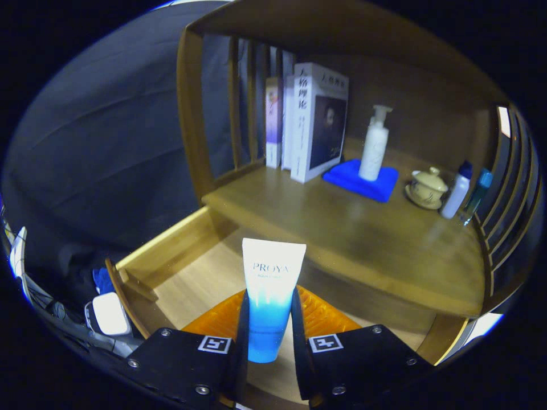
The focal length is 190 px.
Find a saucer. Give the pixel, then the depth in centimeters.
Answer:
[417, 202], 28.5 centimeters

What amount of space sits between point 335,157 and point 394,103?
227 mm

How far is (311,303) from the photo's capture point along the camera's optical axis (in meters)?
0.099

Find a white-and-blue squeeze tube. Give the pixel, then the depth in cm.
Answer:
(270, 290), 11.1 cm

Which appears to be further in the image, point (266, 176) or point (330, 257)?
point (266, 176)

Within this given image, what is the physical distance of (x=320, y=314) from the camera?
0.278ft

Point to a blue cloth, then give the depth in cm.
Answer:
(359,183), 33.3 cm

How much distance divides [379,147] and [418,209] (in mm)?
160

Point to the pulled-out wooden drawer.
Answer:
[167,250]

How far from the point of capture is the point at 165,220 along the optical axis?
893 millimetres

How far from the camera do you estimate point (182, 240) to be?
0.966 feet

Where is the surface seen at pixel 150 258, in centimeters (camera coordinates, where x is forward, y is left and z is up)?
(24.8, 20.5, -10.0)

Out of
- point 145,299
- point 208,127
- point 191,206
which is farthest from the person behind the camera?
point 191,206

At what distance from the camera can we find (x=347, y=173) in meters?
0.357

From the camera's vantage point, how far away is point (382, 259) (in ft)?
0.657

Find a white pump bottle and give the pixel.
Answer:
(375,145)

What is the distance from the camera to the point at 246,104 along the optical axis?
316 millimetres

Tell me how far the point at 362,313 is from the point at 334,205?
0.216m

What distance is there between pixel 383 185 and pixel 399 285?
0.764 feet

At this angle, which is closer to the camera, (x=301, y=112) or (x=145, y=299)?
(x=145, y=299)

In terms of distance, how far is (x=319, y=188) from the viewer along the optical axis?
0.350 m

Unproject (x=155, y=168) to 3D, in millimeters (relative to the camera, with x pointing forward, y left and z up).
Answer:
(728, 543, 202)
